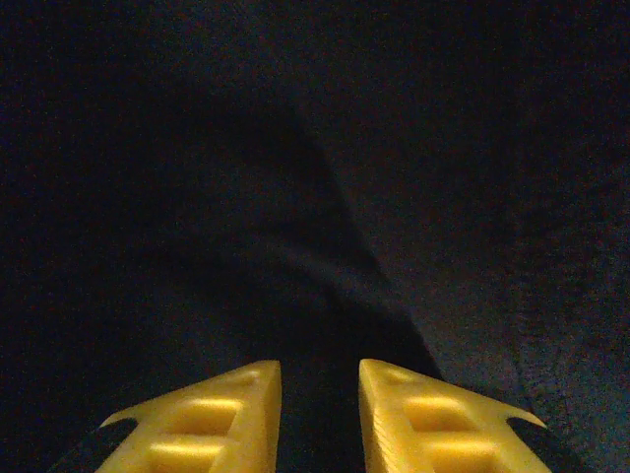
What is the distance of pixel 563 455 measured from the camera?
0.054 meters

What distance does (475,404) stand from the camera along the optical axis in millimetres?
68

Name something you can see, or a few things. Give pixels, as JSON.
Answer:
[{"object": "t-shirt", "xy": [345, 148]}]

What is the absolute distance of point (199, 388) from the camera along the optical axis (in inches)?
2.96

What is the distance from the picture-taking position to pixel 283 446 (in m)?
0.121

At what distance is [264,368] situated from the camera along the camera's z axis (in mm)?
84

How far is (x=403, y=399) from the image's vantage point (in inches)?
2.77

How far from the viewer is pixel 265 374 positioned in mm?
81

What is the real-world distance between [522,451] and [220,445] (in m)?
0.044

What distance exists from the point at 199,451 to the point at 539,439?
0.170ft

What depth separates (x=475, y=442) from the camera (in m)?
0.058

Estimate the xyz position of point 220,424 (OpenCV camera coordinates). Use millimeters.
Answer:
(-19, 36, 72)

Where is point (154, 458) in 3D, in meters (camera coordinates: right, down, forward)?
(-0.025, 0.034, 0.057)
